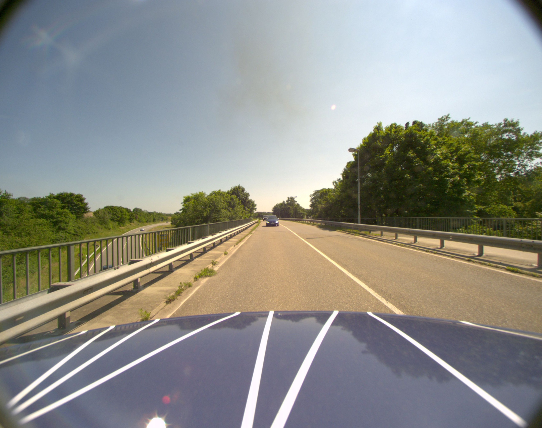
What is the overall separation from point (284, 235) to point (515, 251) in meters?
11.7

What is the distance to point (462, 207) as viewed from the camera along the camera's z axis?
53.3ft

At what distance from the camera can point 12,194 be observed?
77.2 ft

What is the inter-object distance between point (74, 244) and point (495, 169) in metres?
78.2

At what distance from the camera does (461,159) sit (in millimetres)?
17771

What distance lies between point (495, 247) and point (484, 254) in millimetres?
1967

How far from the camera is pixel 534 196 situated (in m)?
30.4

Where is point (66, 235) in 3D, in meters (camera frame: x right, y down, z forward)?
(-41.59, 3.95, 38.50)

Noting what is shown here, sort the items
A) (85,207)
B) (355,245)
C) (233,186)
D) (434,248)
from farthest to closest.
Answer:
(85,207)
(233,186)
(355,245)
(434,248)

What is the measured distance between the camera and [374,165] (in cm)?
2061

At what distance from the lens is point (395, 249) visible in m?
8.28

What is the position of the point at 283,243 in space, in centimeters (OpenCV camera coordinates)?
(67, 157, 1095)

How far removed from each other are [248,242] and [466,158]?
21.4m

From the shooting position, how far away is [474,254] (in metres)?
6.70

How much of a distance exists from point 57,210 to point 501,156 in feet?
252

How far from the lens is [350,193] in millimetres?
21395

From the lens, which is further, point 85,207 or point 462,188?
point 85,207

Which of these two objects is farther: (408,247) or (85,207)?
(85,207)

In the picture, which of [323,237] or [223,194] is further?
[223,194]

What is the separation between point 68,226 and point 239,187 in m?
36.8

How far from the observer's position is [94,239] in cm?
5859

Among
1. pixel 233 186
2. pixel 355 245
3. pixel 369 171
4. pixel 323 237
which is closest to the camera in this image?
pixel 355 245

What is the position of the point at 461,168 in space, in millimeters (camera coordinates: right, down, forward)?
(16774, -4194, 16835)
